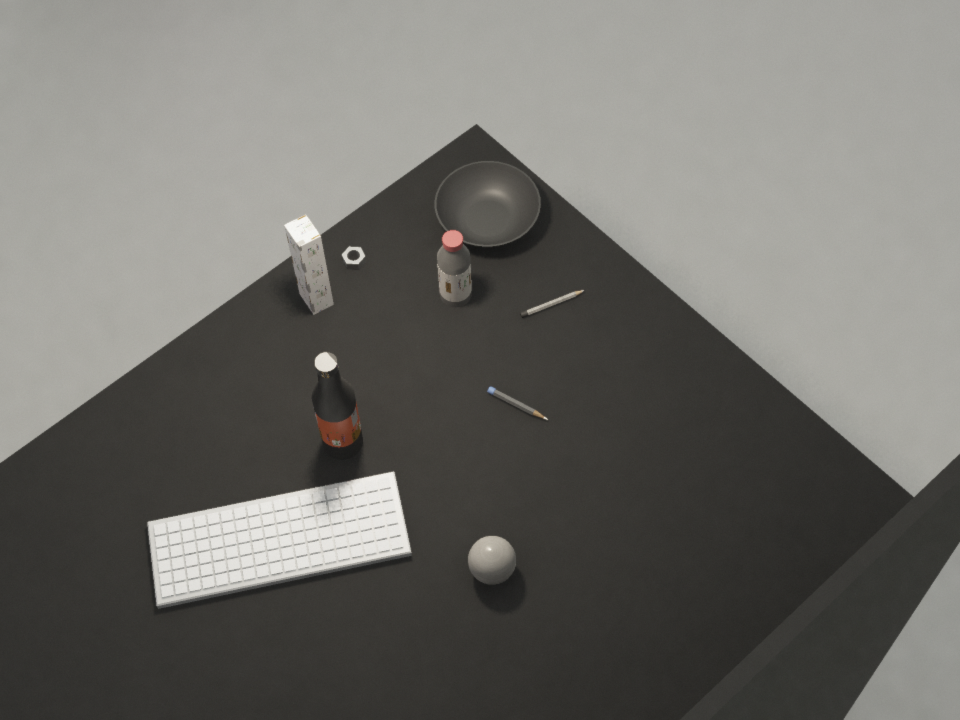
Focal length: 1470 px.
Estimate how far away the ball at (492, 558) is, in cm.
199.1
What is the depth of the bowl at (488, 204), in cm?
233.8
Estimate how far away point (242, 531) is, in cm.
207.7
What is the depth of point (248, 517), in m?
2.09
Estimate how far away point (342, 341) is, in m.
2.25
